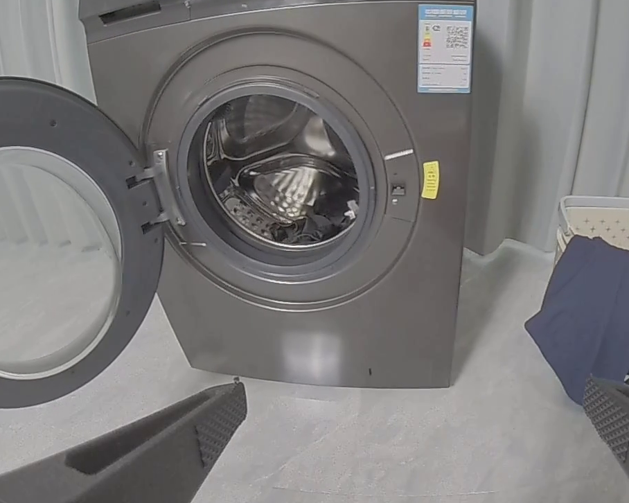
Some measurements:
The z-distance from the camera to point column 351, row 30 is 0.390 m.
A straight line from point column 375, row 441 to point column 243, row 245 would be 0.442 m long.
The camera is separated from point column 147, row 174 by 0.560 m.
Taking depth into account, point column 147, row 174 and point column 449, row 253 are 0.489 m apart.
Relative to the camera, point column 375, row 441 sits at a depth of 0.654 m.
